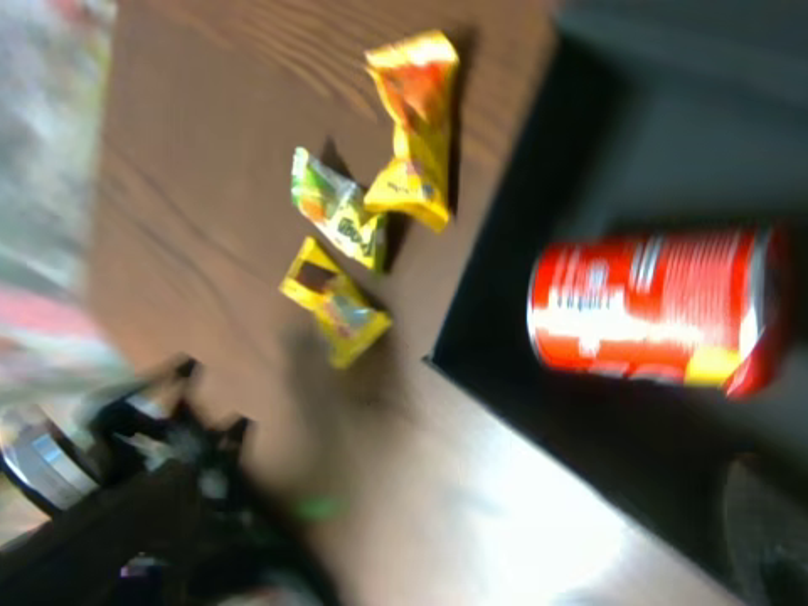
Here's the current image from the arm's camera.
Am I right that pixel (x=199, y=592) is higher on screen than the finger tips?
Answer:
no
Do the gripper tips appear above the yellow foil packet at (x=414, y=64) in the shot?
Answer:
no
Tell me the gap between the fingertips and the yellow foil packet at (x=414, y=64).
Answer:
roughly 33cm
